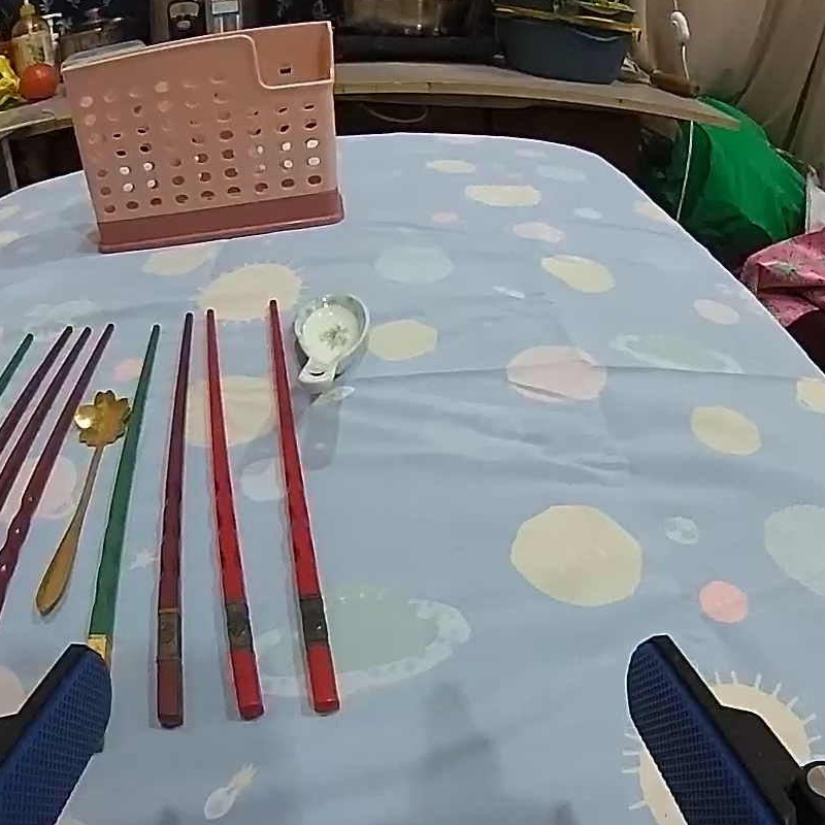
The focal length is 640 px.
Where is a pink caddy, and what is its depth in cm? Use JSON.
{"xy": [202, 141], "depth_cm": 38.2}
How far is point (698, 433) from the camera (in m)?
0.262
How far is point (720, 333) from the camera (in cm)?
32.6
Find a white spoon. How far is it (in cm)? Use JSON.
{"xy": [331, 332], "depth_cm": 32.3}
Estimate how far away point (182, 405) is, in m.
0.285
